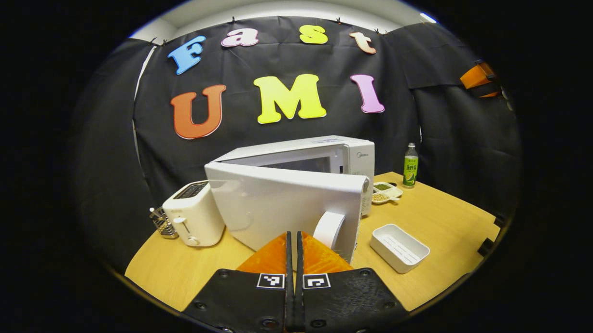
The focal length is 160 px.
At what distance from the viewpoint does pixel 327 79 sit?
0.715 meters

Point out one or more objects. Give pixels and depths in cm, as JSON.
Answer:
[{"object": "white microwave door", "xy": [286, 206], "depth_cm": 17.4}]

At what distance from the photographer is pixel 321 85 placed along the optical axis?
28.36 inches

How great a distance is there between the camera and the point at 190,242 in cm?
29.5

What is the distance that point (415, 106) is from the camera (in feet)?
2.329

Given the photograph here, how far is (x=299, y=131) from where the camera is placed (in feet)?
2.459

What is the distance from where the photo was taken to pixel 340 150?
0.354m

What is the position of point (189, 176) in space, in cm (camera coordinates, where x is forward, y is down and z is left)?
(62.0, 5.5, 52.2)

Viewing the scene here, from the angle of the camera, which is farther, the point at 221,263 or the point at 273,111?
the point at 273,111

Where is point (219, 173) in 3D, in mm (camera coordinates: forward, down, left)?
(252, 14, 137)

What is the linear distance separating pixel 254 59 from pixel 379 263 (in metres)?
1.044

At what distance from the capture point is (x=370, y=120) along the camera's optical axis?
0.774 m

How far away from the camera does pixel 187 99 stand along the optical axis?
21.89 inches

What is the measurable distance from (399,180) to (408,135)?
0.407 meters

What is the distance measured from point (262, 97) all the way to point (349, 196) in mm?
721

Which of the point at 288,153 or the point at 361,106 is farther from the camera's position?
the point at 361,106

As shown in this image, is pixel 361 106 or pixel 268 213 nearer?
pixel 268 213

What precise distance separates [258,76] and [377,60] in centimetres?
77.8
